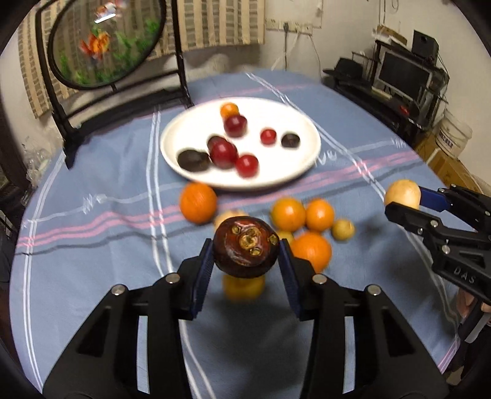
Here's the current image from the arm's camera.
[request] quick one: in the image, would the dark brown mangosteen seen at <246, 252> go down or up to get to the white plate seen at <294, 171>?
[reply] up
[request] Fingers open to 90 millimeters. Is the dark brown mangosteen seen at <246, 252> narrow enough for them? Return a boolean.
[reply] true
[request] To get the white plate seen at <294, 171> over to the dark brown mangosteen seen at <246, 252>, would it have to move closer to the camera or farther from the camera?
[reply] closer
